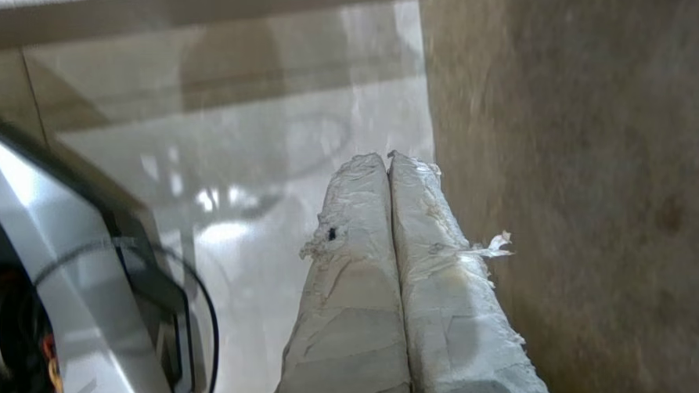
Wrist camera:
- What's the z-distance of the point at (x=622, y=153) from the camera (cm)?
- Somewhere near 44.9 cm.
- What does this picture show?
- A close view of two white-taped gripper fingers beside a glossy pale surface and a brown surface, with a silver and black object and a dark cable at the left.
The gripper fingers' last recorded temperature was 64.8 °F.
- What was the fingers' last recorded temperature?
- 64.8 °F
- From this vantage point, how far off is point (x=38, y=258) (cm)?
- 49.5 cm.
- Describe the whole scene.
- Two gripper fingers wrapped in worn, torn white tape point into the view from the bottom. Behind them is a shiny, pale surface with reflections, and a mottled brown surface fills the right side. At the left are a silver and black object and a curved black cable.
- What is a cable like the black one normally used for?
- Carrying power or signals
